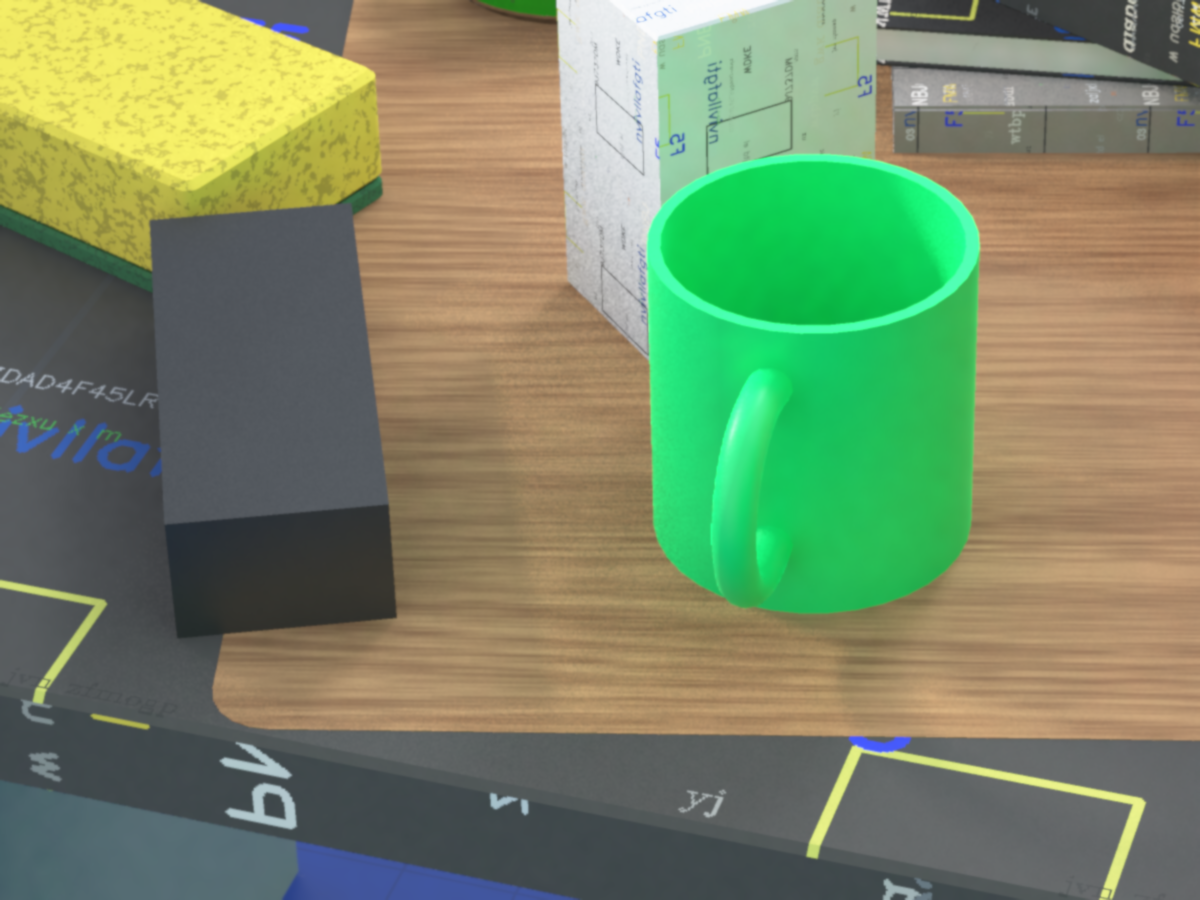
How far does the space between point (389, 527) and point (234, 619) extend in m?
0.043

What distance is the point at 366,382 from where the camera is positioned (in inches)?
38.24

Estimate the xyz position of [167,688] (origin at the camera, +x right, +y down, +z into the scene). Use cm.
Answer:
(-9.8, 5.4, 93.2)

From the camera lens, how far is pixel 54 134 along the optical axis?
1.058 m

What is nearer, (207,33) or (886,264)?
(886,264)

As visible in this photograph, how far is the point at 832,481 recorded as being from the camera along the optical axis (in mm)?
926

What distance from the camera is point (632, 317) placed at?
40.68 inches

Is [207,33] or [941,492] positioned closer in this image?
[941,492]

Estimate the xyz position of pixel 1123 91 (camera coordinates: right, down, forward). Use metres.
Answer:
(0.141, -0.096, 1.107)

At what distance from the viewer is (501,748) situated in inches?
35.88

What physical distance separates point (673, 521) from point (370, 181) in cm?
18.2

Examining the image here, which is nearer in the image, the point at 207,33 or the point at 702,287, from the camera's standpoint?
the point at 702,287

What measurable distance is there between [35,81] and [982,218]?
9.89 inches

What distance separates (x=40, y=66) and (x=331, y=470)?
0.196 meters

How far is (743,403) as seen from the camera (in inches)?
35.33

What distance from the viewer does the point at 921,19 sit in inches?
43.97

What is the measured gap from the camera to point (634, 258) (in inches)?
40.20

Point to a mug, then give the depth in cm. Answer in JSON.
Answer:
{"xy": [812, 408], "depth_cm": 91.4}
